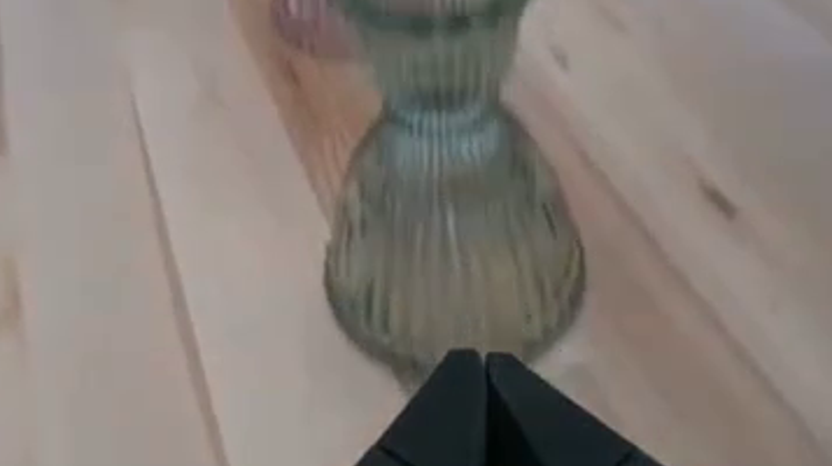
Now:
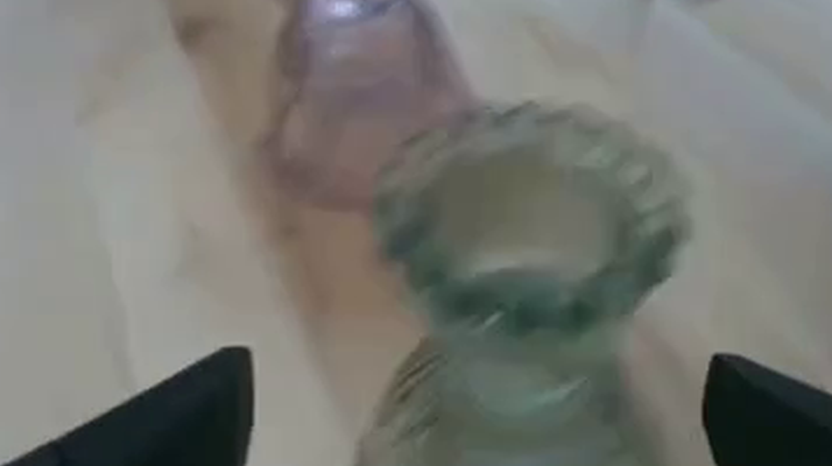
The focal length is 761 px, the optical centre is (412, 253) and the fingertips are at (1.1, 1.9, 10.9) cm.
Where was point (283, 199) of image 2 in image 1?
[284, 46]
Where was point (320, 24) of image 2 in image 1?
out of view
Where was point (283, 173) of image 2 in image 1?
[284, 27]
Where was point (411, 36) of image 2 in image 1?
out of view
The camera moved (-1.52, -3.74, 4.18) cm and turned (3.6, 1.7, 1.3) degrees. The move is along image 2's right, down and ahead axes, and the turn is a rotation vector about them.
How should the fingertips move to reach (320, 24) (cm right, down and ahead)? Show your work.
In image 1: out of view, so can't triangulate
Depth by eye ≈ 20.7 cm
Right of the camera = (x - centre x) · depth / focal length = (320 - 412) · 20.7 / 761 = -2.5 cm
Down from the camera = (y - centre y) · depth / focal length = (24 - 253) · 20.7 / 761 = -6.2 cm
Offset = (right, down, depth) - fingertips = (-2.5, -6.2, 20.7) - (1.1, 1.9, 10.9) = (-3.6, -8.1, 9.8) cm
Is that point where the fingertips would close? no
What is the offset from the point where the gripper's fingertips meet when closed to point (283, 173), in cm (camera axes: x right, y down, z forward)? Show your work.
In image 1: (284, 27)
Lens distortion: small
Corrected for the turn = (284, 27) rotated by (-3.6, -1.7, -1.3) degrees = (258, 80)
Shift in y = 80 - 173 = -93 px
Pixels from centre = 80 - 253 = -173 px
Depth = (focal length · move down - pixels from centre · move ahead) / shift = (761 · (-3.74) - (-173) · 4.18) / (-93) = (-2846.14 - (-723.14)) / (-93) = -2123 / (-93) = 22.8 cm
Right of the camera = (x - centre x) · depth / focal length = (283 - 412) · 22.8 / 761 = -3.9 cm
Down from the camera = (y - centre y) · depth / focal length = (173 - 253) · 22.8 / 761 = -2.4 cm
Offset = (right, down, depth) - fingertips = (-3.9, -2.4, 22.8) - (1.1, 1.9, 10.9) = (-5.0, -4.3, 11.9) cm
Is that point where the fingertips would close? no
